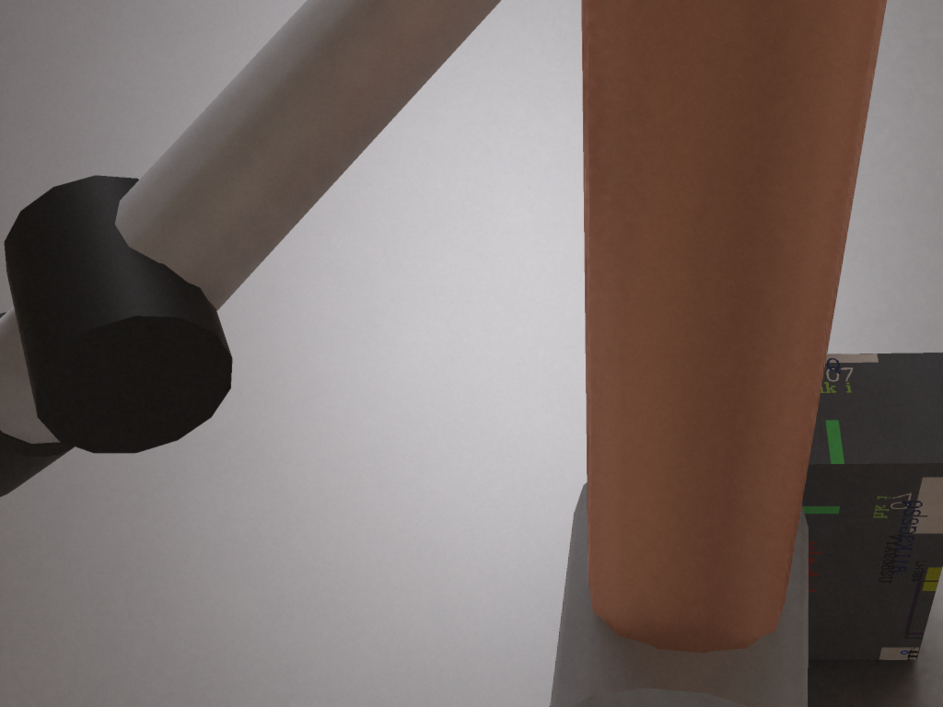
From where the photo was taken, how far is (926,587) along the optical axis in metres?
0.748

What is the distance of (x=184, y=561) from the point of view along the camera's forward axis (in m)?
0.875

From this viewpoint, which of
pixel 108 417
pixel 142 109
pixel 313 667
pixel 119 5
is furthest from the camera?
pixel 119 5

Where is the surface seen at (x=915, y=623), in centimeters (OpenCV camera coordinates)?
(22.0, 13.4, 77.3)

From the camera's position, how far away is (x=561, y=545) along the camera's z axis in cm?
86.3

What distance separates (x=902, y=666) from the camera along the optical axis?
0.799 metres

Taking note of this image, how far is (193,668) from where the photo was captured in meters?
0.830

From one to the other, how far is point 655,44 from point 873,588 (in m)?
0.441

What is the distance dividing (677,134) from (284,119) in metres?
0.175

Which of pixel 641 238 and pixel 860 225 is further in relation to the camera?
pixel 860 225

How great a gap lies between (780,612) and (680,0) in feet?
1.033

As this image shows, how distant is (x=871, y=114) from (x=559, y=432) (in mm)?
346

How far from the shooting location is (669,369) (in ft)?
1.531

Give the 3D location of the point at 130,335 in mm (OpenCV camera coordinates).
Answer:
(-110, -6, 501)

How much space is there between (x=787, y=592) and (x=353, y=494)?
33.4 cm

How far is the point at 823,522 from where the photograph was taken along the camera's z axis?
2.332 ft

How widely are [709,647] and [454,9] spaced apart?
9.94 inches

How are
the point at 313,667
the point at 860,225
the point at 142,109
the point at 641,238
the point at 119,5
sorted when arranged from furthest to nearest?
the point at 119,5 > the point at 142,109 > the point at 860,225 > the point at 313,667 > the point at 641,238

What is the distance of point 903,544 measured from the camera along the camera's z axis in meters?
0.721

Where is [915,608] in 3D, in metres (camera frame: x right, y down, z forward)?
(0.217, 0.124, 0.762)

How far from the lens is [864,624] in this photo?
77.6cm

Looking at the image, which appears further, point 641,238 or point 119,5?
point 119,5

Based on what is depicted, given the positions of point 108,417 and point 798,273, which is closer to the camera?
point 798,273
